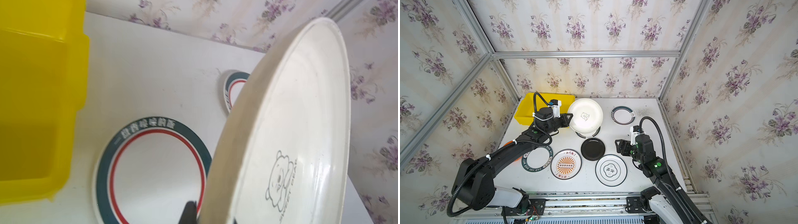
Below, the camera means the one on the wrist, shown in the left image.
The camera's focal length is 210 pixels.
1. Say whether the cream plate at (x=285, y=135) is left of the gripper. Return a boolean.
false
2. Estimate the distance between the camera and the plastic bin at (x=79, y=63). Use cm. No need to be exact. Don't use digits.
twenty-three centimetres
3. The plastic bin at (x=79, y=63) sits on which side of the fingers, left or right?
left
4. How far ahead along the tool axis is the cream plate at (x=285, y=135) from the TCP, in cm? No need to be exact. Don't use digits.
six centimetres
